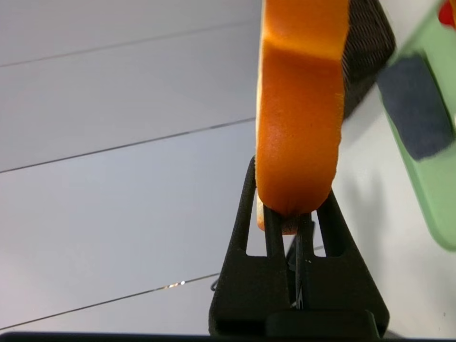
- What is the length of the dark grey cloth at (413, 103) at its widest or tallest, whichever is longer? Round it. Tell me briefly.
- Around 0.12 m long.
